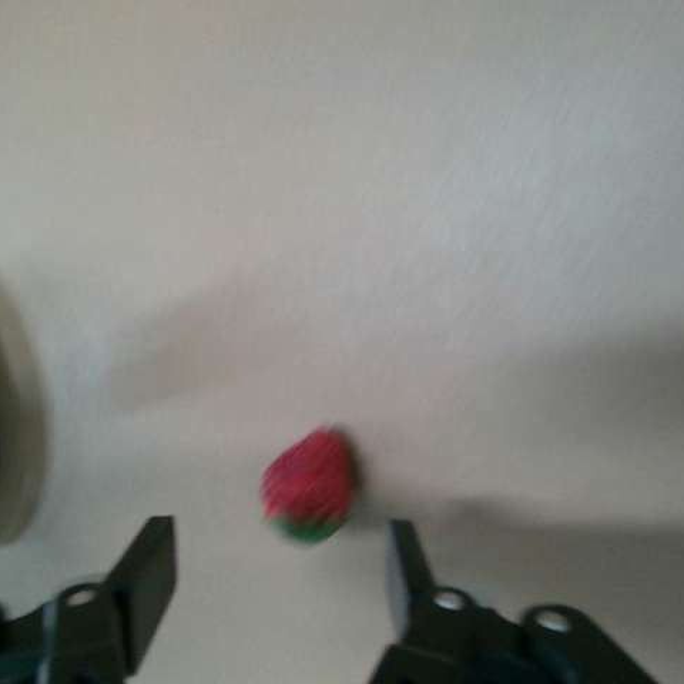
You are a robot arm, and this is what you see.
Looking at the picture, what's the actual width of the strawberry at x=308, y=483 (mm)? 36 mm
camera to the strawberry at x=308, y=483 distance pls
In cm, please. 17.8 cm
